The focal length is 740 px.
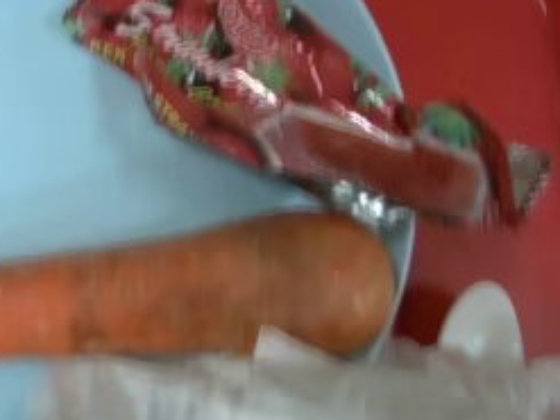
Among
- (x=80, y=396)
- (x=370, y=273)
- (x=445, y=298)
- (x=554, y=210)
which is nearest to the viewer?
(x=80, y=396)

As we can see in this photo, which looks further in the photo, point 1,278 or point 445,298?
point 445,298

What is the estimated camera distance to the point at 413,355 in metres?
0.188

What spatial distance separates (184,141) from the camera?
208 millimetres

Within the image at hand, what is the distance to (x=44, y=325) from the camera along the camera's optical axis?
0.527ft

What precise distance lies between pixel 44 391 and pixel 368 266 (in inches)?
3.26

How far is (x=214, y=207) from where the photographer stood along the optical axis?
0.208 metres

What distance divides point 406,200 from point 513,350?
61 millimetres

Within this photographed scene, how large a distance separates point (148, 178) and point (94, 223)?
2.0 cm

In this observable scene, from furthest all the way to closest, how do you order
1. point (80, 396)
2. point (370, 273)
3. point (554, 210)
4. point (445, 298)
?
point (554, 210), point (445, 298), point (370, 273), point (80, 396)

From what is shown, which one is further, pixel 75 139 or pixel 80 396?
pixel 75 139

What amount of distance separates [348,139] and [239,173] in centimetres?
3.3

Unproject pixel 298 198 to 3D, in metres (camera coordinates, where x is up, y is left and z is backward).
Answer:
(0.003, -0.004, -0.217)

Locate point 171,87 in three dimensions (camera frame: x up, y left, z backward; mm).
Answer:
(33, 30, -198)

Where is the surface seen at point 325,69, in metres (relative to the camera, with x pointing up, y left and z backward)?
(0.038, -0.011, -0.207)

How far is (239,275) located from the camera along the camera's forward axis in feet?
0.561

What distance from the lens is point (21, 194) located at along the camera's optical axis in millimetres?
188

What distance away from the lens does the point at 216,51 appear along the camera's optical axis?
0.206 m

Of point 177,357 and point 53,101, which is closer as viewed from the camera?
point 177,357

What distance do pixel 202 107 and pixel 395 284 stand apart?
0.069m

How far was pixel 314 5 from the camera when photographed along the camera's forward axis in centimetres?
21.5

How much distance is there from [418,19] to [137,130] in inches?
4.03

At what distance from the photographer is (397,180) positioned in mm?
192
